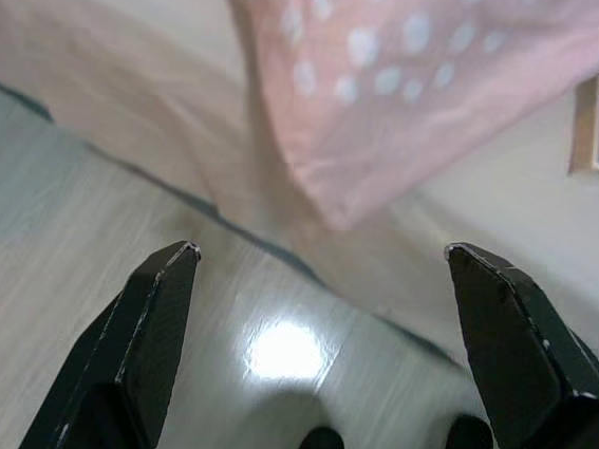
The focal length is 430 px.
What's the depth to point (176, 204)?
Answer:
Approximately 72 cm.
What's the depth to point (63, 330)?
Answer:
Approximately 66 cm.
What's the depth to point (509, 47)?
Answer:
Approximately 21 cm.
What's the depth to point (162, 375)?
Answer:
Approximately 8 cm.
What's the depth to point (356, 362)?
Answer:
Approximately 69 cm.
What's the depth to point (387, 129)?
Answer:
Approximately 23 cm.
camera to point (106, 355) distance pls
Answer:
About 7 cm.
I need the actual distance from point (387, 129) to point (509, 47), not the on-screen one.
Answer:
About 7 cm, straight-line.
